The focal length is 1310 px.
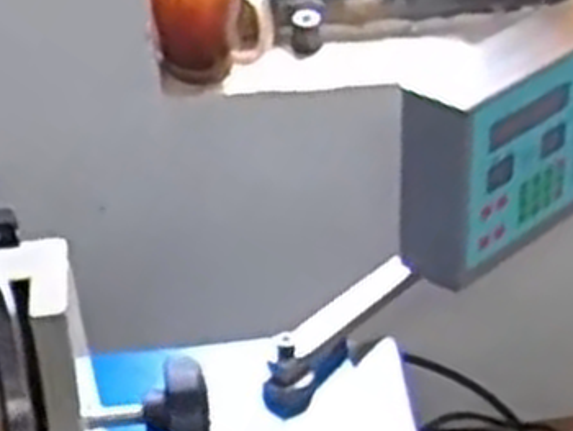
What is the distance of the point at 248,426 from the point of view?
0.903 m

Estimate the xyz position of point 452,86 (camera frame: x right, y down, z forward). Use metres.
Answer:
(0.136, -0.105, 1.073)

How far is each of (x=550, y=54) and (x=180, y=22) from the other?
27.7cm

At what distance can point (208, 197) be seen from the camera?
3.304ft

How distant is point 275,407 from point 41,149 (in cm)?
27.1

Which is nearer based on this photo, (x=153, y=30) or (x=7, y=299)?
(x=7, y=299)

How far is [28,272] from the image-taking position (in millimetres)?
742

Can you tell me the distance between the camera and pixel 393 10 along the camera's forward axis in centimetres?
109.4

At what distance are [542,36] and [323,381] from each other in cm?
29.3

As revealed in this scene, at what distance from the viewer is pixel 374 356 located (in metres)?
0.964

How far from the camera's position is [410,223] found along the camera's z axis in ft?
3.047

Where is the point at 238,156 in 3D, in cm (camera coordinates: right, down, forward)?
(-3.7, -4.5, 99.9)

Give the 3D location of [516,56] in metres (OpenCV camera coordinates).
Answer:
(0.161, -0.111, 0.921)

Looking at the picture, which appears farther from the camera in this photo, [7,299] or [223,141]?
[223,141]

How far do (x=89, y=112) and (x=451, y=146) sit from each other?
0.286 m

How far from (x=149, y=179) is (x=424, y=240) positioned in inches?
8.88

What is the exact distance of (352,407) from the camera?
93.5cm

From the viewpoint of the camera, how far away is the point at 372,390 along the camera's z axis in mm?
946

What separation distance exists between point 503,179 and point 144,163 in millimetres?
277

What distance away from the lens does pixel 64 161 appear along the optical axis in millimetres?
1008
